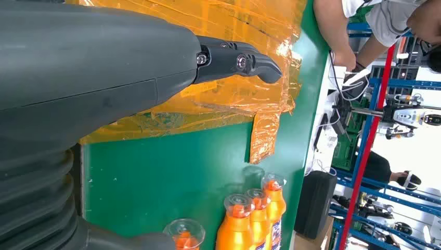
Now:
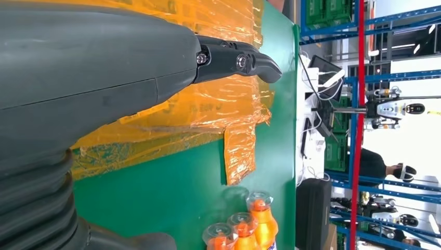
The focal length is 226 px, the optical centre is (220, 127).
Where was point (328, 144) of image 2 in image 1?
[339, 142]
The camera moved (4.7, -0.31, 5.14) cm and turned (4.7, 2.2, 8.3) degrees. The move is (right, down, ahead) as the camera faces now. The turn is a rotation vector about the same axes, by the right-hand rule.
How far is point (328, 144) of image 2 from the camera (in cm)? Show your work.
Match in image 1: (339, 142)
Lens distortion: small
Without the rotation = (339, 142) rotated by (-4.7, -2.2, -8.3) degrees = (331, 144)
Parallax in x = 331 − 328 = 3 px, too small to triangulate
Depth ≈ 254.8 cm
